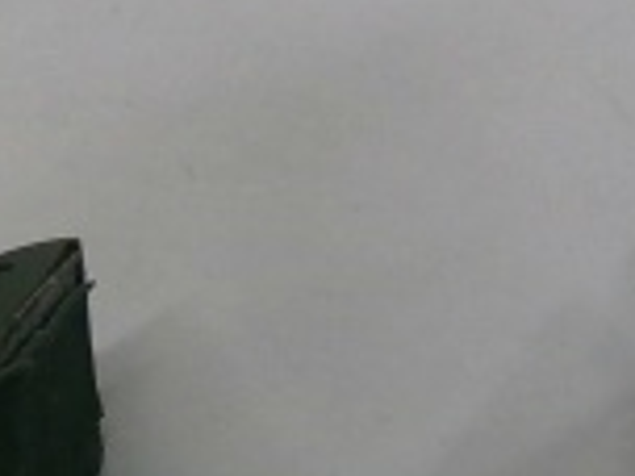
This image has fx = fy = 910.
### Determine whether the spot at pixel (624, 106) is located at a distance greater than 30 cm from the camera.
No

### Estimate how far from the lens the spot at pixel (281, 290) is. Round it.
11 cm

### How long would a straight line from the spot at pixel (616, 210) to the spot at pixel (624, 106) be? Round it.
2 cm

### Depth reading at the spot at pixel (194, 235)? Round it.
12 cm

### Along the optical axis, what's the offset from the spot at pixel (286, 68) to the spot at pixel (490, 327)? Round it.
-2 cm

